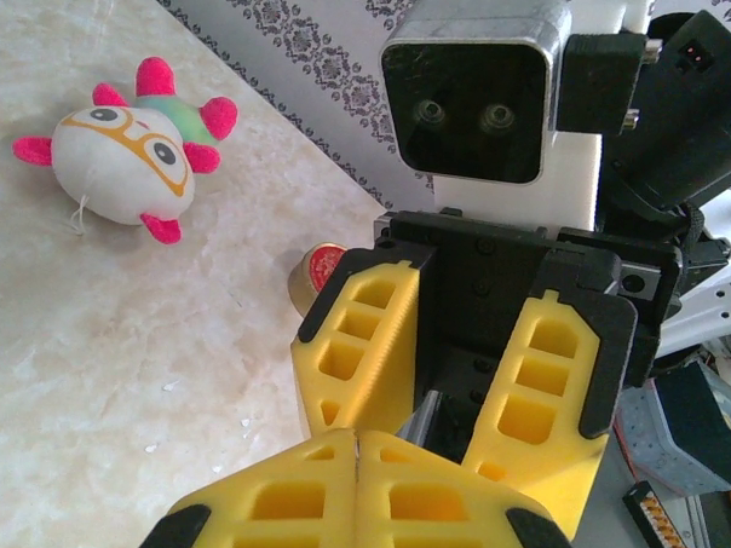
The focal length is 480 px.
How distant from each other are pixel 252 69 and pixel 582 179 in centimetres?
73.1

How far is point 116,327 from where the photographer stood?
39.0cm

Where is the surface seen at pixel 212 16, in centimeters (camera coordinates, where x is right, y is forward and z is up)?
(-23.8, 73.4, 40.0)

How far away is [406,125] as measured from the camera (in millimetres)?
140

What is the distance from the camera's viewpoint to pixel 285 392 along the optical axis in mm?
454

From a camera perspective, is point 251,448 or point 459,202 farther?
point 251,448

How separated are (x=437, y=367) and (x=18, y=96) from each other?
1.638ft

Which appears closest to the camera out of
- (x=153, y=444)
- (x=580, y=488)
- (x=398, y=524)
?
(x=398, y=524)

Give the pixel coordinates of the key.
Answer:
(421, 419)

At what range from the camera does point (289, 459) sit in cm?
7.7

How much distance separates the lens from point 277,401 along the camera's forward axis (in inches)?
17.50

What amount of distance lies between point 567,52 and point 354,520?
0.107m

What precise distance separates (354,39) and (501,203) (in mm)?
612

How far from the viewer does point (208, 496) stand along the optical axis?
6.5 centimetres

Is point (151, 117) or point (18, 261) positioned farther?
point (151, 117)

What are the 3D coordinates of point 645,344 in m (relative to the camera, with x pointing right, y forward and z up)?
(0.084, 0.143, -0.021)

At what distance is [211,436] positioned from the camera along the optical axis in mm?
389

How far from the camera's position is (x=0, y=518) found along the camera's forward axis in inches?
11.14
